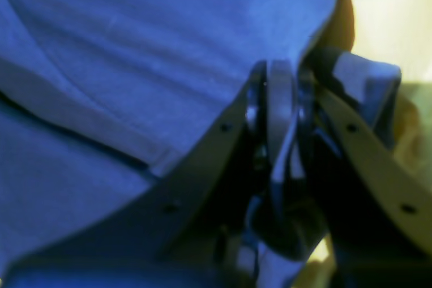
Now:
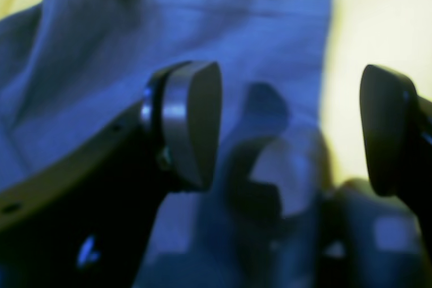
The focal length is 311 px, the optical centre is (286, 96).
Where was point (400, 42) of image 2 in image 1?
out of view
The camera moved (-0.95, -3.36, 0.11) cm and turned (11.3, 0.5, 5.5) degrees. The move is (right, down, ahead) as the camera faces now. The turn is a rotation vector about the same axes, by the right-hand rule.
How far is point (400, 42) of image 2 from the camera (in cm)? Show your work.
Same point in image 1: out of view, so can't triangulate
Depth by eye ≈ 15.9 cm
